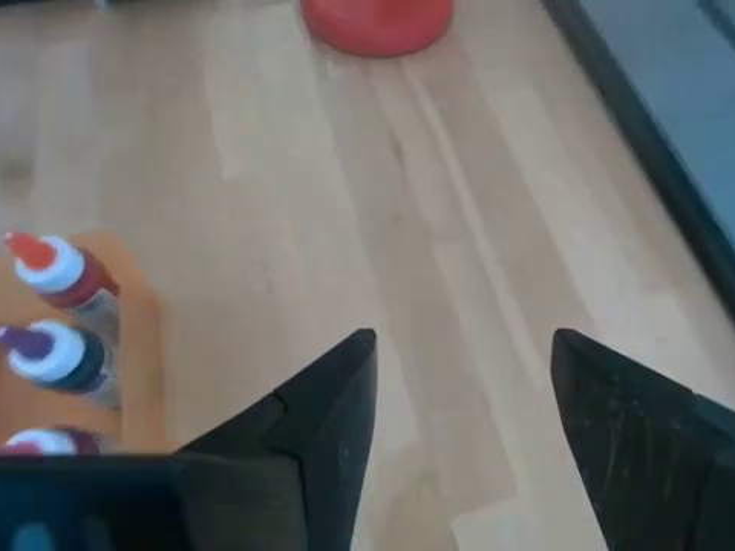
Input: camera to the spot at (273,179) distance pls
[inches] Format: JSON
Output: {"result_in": 15.8}
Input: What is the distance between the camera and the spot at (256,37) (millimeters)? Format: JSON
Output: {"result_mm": 466}
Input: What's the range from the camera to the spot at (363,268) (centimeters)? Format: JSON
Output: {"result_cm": 36.9}
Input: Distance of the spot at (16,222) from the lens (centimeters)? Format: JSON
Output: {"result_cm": 39.3}
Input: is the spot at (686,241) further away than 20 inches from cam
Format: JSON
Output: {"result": false}
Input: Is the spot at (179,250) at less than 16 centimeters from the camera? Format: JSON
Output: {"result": false}
